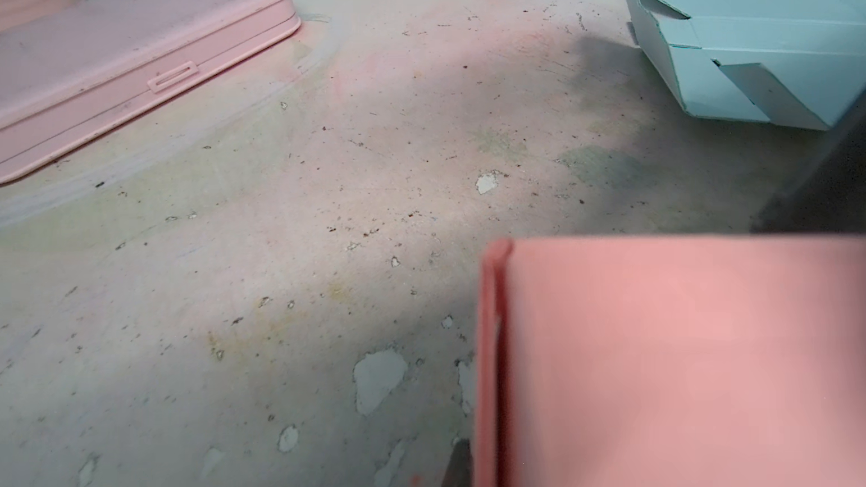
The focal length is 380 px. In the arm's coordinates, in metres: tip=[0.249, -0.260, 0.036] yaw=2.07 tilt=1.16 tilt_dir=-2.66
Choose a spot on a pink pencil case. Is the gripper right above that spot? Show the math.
Pink pencil case: pixel (53, 81)
Where the gripper would land: (475, 480)
Error right in the picture ≈ -0.213 m
Error up in the picture ≈ 0.161 m
Picture right, in the arm's axes = (cos(yaw), sin(yaw)) = (cos(2.07), sin(2.07)) = (-0.479, 0.878)
Picture up, in the arm's axes = (-sin(yaw), cos(yaw)) = (-0.878, -0.479)
Move = error right · picture right + error up · picture up = -0.213 · (-0.479, 0.878) + 0.161 · (-0.878, -0.479) = (-0.039, -0.264) m
Goal = tip + move = (0.249, -0.260) + (-0.039, -0.264) = (0.210, -0.524) m
Distance to move = √((-0.039)² + (-0.264)²) = 0.267 m
Lined up (within 0.02 m)? 0.267 ≥ 0.02, so no
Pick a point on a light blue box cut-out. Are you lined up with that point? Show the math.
Light blue box cut-out: pixel (764, 41)
Where the gripper would land: (475, 480)
Error right in the picture ≈ 0.215 m
Error up in the picture ≈ 0.260 m
Picture right, in the arm's axes = (cos(yaw), sin(yaw)) = (cos(2.07), sin(2.07)) = (-0.479, 0.878)
Picture up, in the arm's axes = (-sin(yaw), cos(yaw)) = (-0.878, -0.479)
Move = error right · picture right + error up · picture up = 0.215 · (-0.479, 0.878) + 0.260 · (-0.878, -0.479) = (-0.331, 0.064) m
Goal = tip + move = (0.249, -0.260) + (-0.331, 0.064) = (-0.082, -0.196) m
Distance to move = √((-0.331)² + 0.064²) = 0.337 m
Lined up (within 0.02 m)? 0.337 ≥ 0.02, so no
